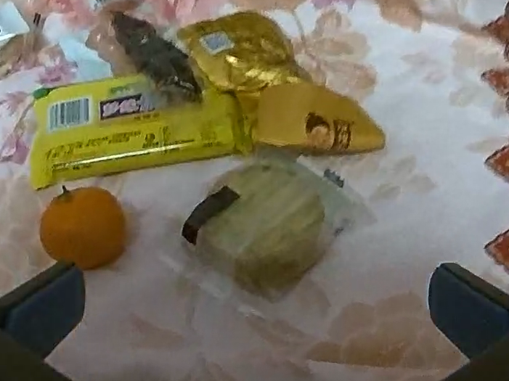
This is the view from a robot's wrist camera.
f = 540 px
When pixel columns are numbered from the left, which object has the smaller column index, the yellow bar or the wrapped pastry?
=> The yellow bar.
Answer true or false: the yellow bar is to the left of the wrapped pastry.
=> True.
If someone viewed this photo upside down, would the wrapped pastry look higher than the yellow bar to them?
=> Yes.
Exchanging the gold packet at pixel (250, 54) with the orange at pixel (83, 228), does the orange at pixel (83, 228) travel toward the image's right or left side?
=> Right.
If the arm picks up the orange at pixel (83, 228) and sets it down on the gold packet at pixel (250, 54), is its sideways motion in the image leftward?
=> No.
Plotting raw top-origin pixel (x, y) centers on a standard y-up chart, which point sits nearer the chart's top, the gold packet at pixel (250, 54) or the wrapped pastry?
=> The wrapped pastry.
